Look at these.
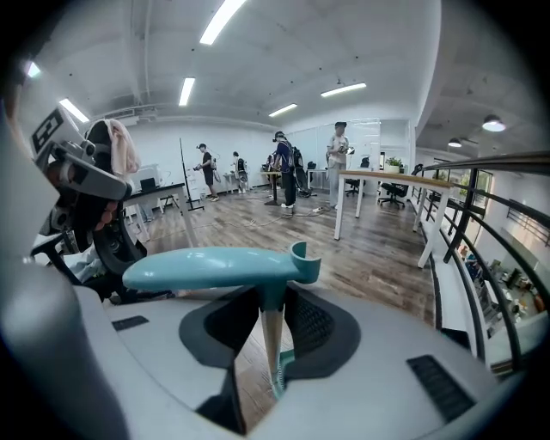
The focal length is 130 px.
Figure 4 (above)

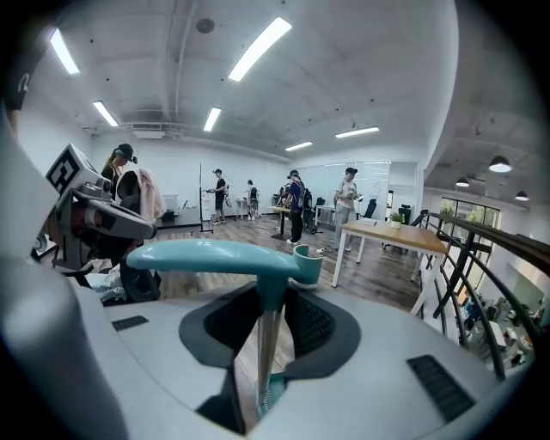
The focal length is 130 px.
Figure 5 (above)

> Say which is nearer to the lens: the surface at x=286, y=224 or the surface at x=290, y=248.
The surface at x=290, y=248
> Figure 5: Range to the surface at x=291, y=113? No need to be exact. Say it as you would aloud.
Three hundred fifty-six centimetres
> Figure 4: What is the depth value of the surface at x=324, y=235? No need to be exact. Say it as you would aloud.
One hundred fifty-four centimetres
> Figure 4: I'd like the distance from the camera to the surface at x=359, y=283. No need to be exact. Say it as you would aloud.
Eighty-three centimetres
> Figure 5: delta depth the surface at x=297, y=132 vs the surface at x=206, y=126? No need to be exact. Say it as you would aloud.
One hundred ninety-five centimetres
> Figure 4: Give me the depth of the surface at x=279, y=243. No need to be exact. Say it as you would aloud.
One hundred forty-four centimetres
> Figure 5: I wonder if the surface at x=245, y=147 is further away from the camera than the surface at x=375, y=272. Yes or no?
Yes
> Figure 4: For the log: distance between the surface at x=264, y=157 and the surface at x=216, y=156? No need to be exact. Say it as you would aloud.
Two hundred twenty-three centimetres
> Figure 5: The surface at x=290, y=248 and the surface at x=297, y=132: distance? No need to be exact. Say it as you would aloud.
Four hundred eighty-six centimetres
